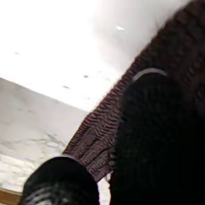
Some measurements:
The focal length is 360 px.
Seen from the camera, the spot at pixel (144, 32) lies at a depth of 11.9 cm.
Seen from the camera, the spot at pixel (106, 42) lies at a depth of 13.1 cm.
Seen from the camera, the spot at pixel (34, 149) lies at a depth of 29.0 cm.
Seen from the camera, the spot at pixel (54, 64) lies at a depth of 15.7 cm.
